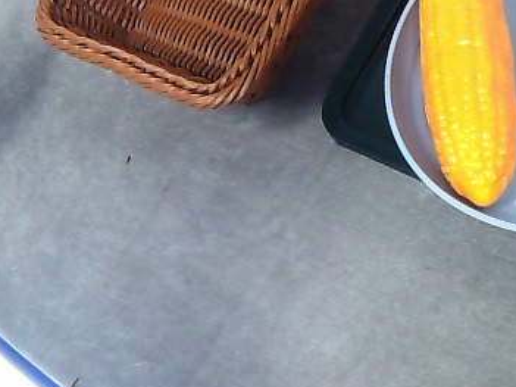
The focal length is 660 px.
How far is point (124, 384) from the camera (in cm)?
40.8
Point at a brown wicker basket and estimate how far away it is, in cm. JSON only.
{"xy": [193, 11], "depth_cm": 46.4}
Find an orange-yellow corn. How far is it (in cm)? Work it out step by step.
Location: (468, 58)
Edges: (424, 85), (513, 75)
Size in pixels = √((513 - 424)² + (85 - 75)²) = 90 px
Real size ≈ 4.4 cm
Depth = focal length · real size / size in pixels = 660 · 4.4 / 90 = 32.3 cm
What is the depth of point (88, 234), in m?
0.454
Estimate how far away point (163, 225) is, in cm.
43.2
